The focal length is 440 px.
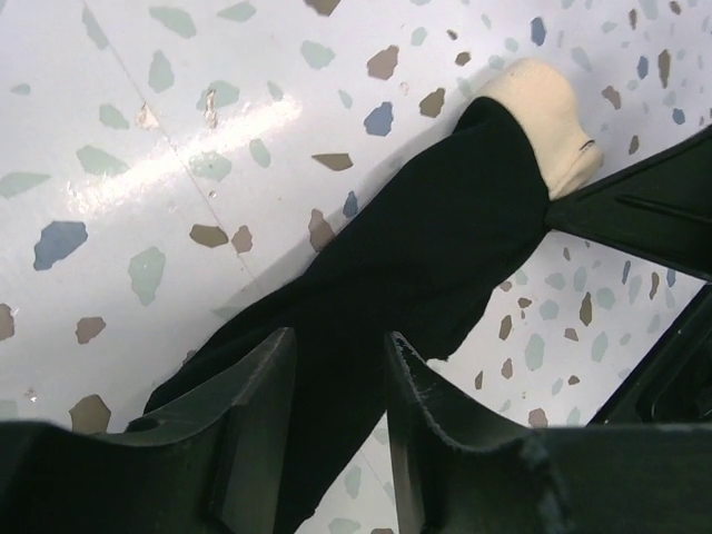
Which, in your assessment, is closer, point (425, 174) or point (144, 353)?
point (144, 353)

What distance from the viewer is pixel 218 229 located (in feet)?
0.544

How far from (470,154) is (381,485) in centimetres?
15.9

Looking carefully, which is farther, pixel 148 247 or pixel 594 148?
pixel 594 148

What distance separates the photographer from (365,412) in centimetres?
18.3

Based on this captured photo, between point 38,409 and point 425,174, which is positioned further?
point 425,174

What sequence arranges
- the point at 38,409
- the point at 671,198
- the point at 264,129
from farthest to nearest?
1. the point at 671,198
2. the point at 264,129
3. the point at 38,409

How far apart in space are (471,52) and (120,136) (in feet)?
0.556

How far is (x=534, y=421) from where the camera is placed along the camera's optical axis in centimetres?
24.8

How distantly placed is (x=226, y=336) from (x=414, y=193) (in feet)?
0.323

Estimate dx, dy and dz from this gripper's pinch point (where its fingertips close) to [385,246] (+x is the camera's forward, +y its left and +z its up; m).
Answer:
(0.036, -0.018, 0.035)

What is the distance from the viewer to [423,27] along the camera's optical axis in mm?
207

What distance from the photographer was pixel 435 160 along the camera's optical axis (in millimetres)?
194

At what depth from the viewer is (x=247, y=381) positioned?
0.097 meters

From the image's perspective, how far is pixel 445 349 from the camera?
0.212 meters

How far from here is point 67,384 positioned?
0.474 feet

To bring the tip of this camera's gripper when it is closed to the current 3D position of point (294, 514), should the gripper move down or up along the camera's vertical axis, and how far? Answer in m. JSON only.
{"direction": "down", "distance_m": 0.074}

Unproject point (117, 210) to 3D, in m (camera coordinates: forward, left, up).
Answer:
(0.150, 0.086, 0.021)

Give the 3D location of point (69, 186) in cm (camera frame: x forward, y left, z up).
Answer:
(14.3, 9.8, 2.8)

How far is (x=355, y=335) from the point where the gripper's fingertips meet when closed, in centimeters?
3.3

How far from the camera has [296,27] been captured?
17.8 cm

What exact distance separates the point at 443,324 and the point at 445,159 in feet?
0.246

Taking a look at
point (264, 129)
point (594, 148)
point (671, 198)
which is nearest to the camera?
point (264, 129)

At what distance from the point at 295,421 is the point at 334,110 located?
13.0 centimetres

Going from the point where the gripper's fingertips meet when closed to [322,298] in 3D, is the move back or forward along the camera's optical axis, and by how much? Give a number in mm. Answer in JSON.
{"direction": "forward", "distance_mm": 28}

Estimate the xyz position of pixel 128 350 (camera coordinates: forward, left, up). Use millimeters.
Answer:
(153, 83, -29)

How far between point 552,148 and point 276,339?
166mm
